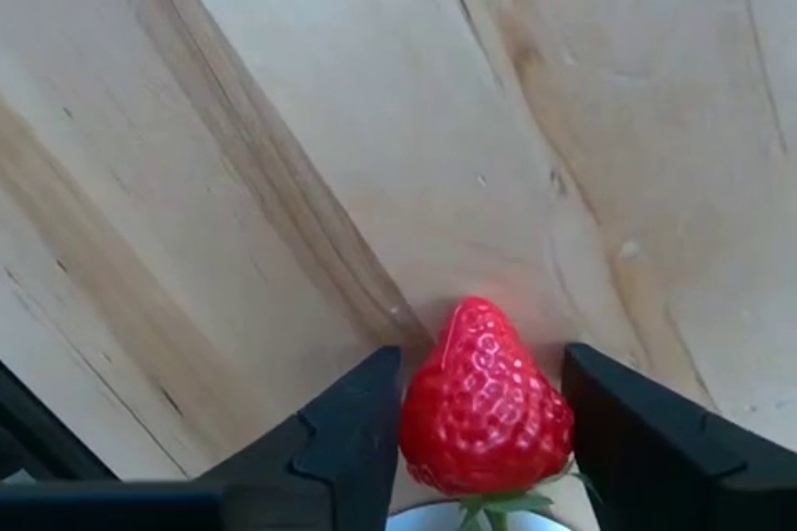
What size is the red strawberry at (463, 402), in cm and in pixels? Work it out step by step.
True span: about 2.5 cm
Endpoints: (431, 355), (523, 489)
Span in pixels = sqrt((523 - 431)^2 + (489 - 355)^2) = 163 px
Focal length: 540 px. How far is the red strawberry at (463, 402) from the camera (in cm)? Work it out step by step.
Distance from the camera = focal length * true span / span in pixels = 540 * 2.5 / 163 = 8.3 cm
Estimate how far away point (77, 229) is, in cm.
10.6
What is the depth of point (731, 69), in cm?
8.0
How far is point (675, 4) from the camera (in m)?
0.077
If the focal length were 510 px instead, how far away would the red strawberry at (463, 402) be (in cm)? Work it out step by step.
Distance from the camera = focal length * true span / span in pixels = 510 * 2.5 / 163 = 7.8 cm
